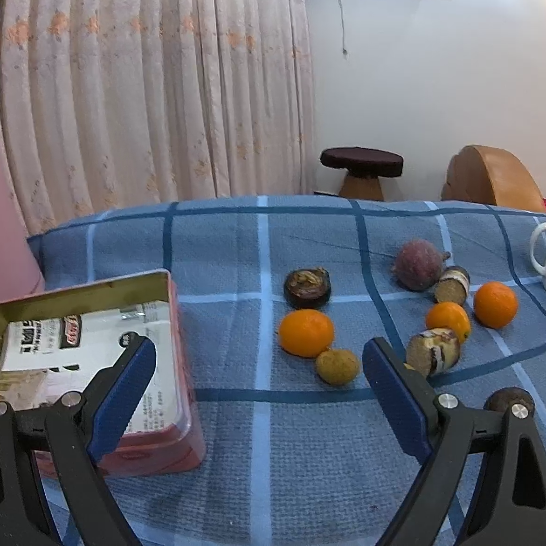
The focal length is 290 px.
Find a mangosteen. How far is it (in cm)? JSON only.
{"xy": [307, 287], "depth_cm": 24.2}
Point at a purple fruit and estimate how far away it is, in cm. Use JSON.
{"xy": [419, 258], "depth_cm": 23.4}
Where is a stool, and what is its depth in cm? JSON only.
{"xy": [362, 169], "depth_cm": 179.4}
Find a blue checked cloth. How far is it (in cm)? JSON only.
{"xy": [264, 453], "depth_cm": 13.5}
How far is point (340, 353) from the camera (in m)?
0.176
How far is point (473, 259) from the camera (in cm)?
26.6
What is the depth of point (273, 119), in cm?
182.6
